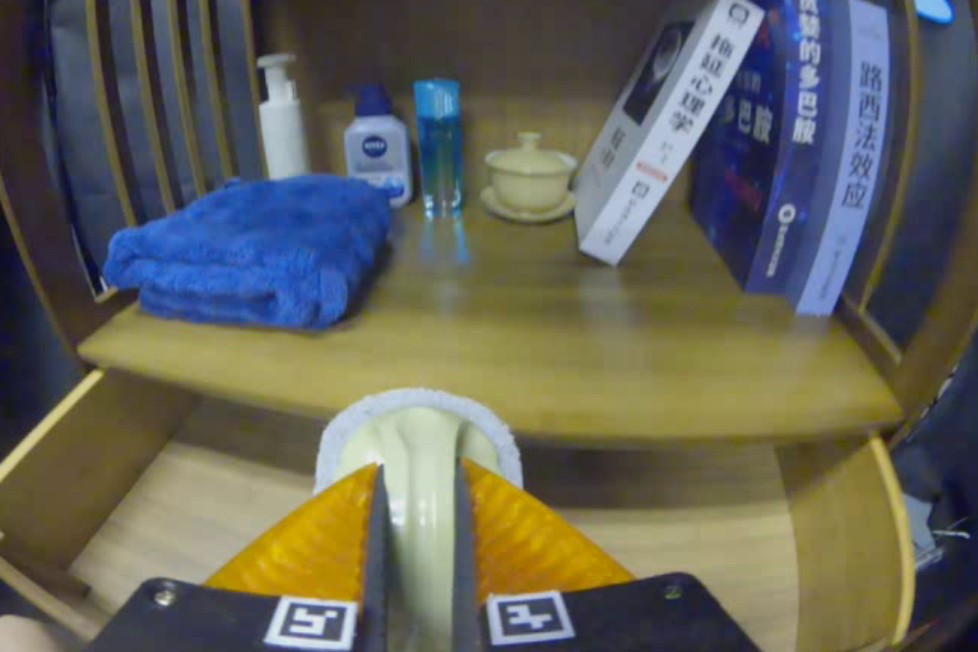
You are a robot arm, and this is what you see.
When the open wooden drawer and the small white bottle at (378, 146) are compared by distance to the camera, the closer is the open wooden drawer.
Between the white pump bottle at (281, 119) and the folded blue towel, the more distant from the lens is the white pump bottle.
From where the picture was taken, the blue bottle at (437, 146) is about 41.7 centimeters away.
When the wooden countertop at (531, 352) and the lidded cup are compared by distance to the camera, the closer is the wooden countertop.
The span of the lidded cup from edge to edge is 7.4 centimeters.
